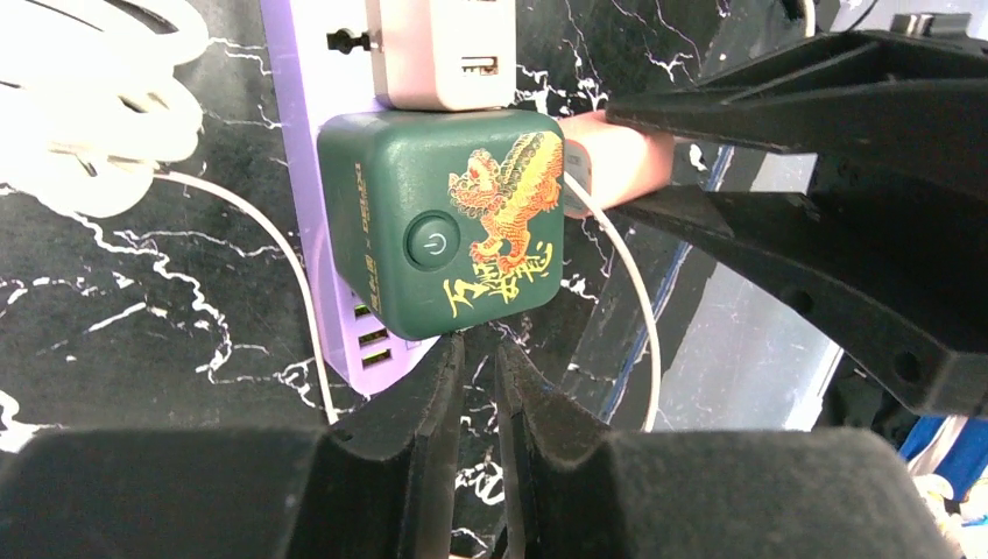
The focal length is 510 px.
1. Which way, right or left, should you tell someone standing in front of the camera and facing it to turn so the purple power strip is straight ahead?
Right.
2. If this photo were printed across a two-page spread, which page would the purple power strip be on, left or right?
Left.
